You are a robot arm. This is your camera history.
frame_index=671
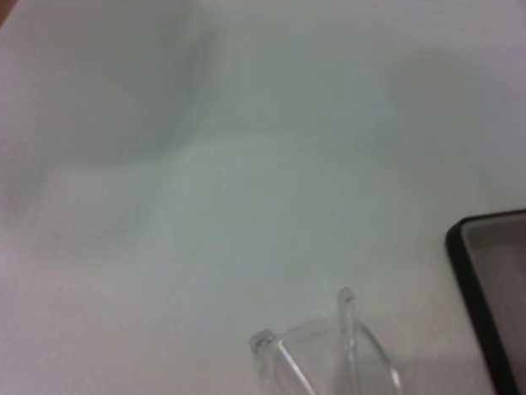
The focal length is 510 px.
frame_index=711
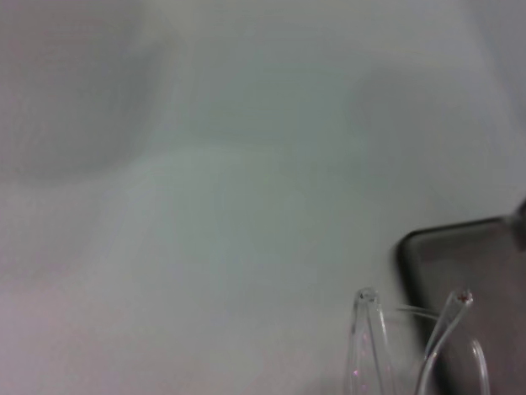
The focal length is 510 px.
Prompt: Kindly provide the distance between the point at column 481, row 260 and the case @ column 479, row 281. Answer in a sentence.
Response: The point at column 481, row 260 and the case @ column 479, row 281 are 11 millimeters apart.

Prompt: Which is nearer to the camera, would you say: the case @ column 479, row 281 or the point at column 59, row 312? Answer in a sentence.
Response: Measured from the camera, the closer of the case @ column 479, row 281 and the point at column 59, row 312 is the point at column 59, row 312.

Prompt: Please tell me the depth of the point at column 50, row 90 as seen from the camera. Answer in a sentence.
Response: The estimated depth of the point at column 50, row 90 from the camera is 233 millimeters.

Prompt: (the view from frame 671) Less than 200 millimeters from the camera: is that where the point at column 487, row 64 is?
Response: Nope.

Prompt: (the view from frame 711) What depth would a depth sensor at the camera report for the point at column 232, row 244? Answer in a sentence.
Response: The camera's distance to the point at column 232, row 244 comes out to 227 millimeters.

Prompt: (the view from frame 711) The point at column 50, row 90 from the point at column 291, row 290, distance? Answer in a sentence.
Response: distance from the point at column 50, row 90 to the point at column 291, row 290 is roughly 141 millimeters

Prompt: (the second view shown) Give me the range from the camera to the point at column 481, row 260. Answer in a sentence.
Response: The point at column 481, row 260 appears at a camera distance of 257 millimeters.

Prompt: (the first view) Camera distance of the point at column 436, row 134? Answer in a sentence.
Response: The point at column 436, row 134 is at a depth of 255 millimeters.

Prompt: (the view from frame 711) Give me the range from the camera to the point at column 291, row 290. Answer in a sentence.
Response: Relative to the camera, the point at column 291, row 290 sits at a depth of 226 millimeters.

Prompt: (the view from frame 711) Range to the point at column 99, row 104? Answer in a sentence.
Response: Seen from the camera, the point at column 99, row 104 lies at a depth of 237 millimeters.

